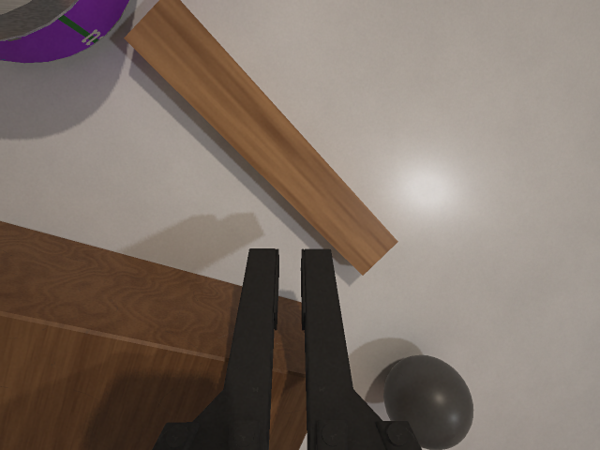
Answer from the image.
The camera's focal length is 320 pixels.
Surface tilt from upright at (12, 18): 45 degrees
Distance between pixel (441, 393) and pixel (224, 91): 160 millimeters
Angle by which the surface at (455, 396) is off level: 48 degrees
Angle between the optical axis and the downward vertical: 18 degrees
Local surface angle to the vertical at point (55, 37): 0 degrees
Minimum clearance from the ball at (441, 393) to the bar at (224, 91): 55 millimeters
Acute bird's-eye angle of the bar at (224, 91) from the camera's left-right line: 46 degrees
